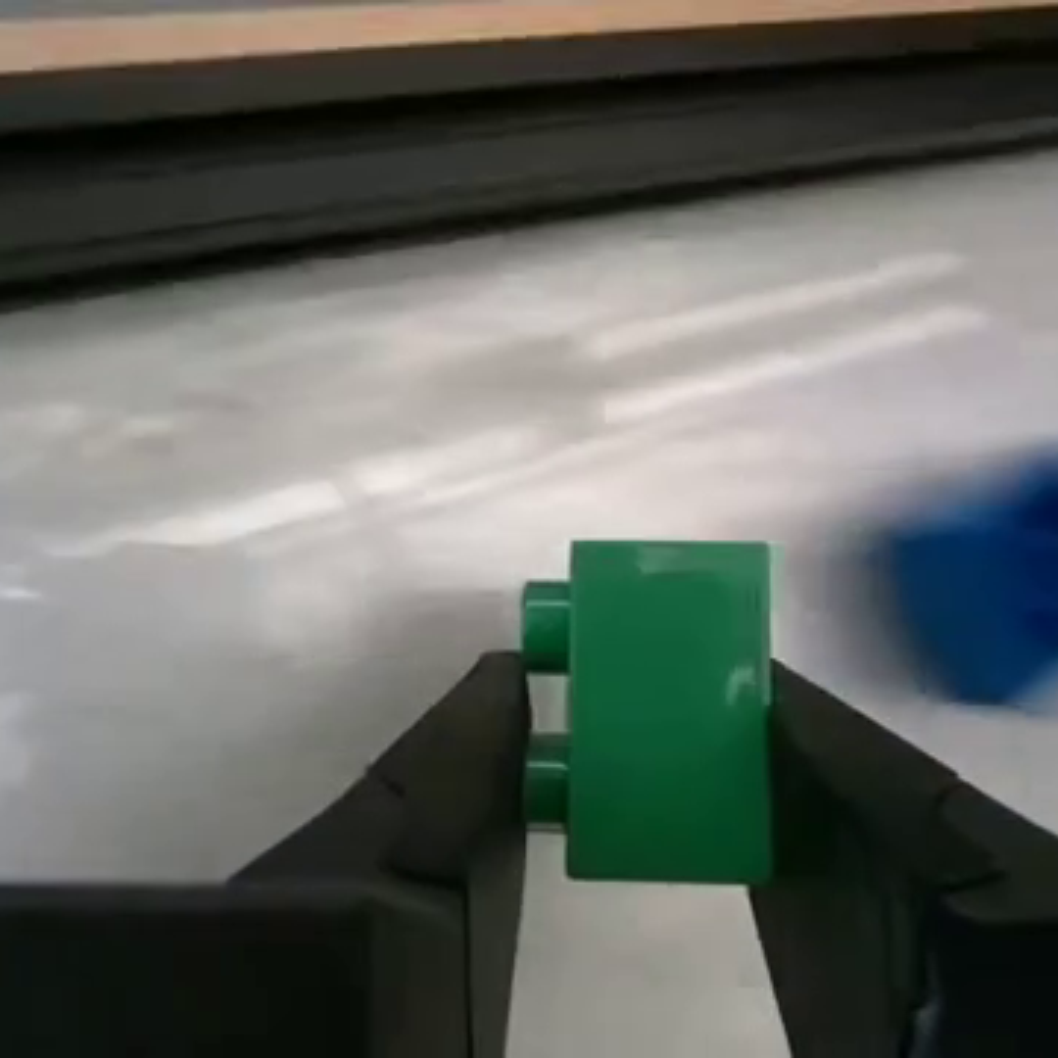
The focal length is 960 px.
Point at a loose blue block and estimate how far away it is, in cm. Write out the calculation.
Pixel: (1009, 577)
Edge pixels: (963, 482), (1049, 682)
Span in pixels = √((1049 − 963)² + (682 − 482)²) = 218 px
Physical span ≈ 3.3 cm
Depth = focal length × physical span ÷ span in pixels = 960 × 3.3 ÷ 218 = 14.5 cm
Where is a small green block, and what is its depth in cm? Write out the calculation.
Pixel: (671, 709)
Edge pixels: (646, 542), (646, 880)
Span in pixels = 880 − 542 = 338 px
Physical span ≈ 3.1 cm
Depth = focal length × physical span ÷ span in pixels = 960 × 3.1 ÷ 338 = 8.8 cm
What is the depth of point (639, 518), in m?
0.146
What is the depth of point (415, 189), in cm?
12.2
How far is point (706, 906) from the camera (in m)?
0.143
